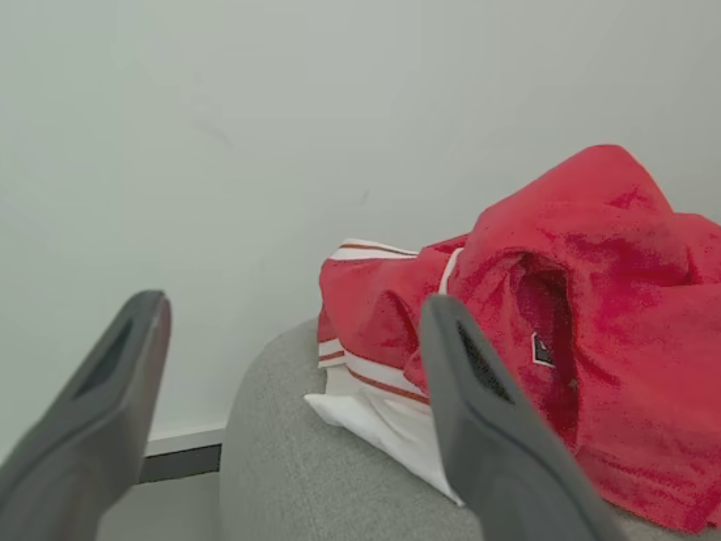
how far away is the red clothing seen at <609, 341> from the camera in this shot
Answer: 28.5 cm
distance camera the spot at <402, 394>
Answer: 33.6 cm
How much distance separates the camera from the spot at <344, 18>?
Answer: 64.3 cm
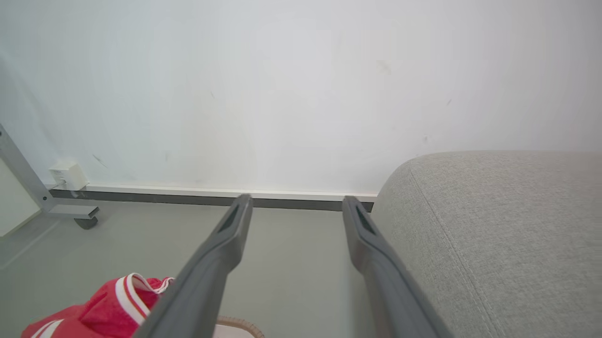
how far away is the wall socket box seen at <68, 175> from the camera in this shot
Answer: 76.7 cm
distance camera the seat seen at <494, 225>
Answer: 22.6 cm
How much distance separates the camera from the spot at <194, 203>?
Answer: 82.3 cm
